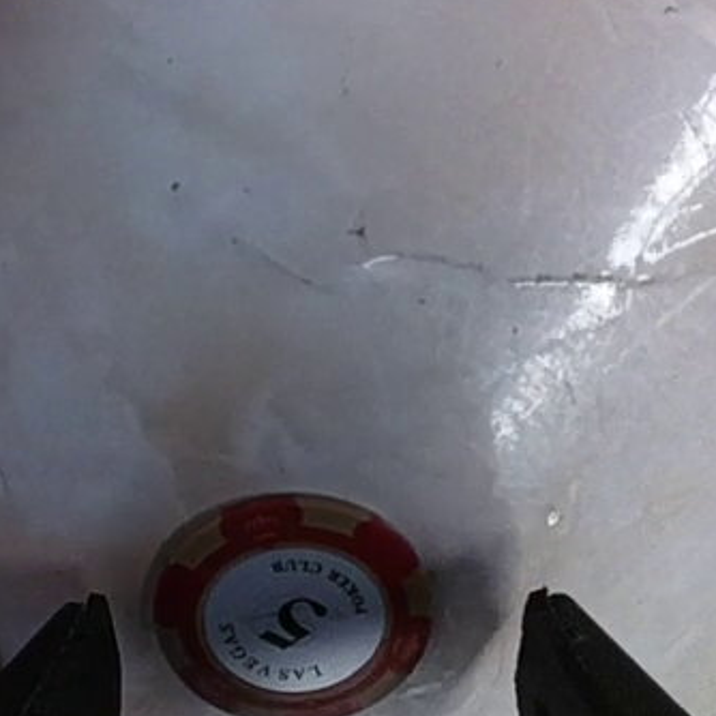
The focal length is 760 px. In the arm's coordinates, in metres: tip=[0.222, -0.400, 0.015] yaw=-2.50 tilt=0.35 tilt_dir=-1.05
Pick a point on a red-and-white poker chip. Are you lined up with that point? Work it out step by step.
Red-and-white poker chip: pixel (292, 599)
Going straight down, the gripper lands at: (313, 615)
Offset right in the picture: about -0.003 m
Offset up in the picture: about 0.002 m
Picture right, in the arm's axes = (cos(yaw), sin(yaw)) = (cos(-2.50), sin(-2.50)) = (-0.801, -0.598)
Picture up, in the arm's axes = (-sin(yaw), cos(yaw)) = (0.598, -0.801)
Move = offset right * picture right + offset up * picture up = -0.003 * (-0.801, -0.598) + 0.002 * (0.598, -0.801) = (0.004, 0.000) m
Goal = tip + move = (0.222, -0.400) + (0.004, 0.000) = (0.226, -0.400) m
Distance to move = sqrt(0.004^2 + 0.000^2) = 0.004 m
Lined up (within 0.02 m)? 0.004 < 0.02, so yes
